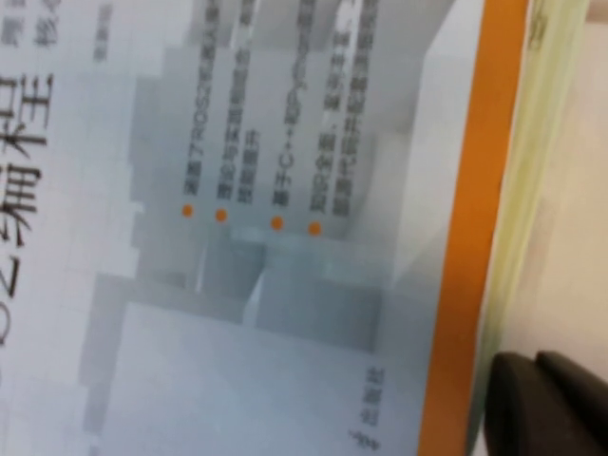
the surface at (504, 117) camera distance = 0.11 m
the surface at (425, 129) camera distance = 0.11 m
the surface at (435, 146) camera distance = 0.11 m
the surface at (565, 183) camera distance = 0.15 m
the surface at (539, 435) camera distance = 0.08 m
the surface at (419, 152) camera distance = 0.11 m
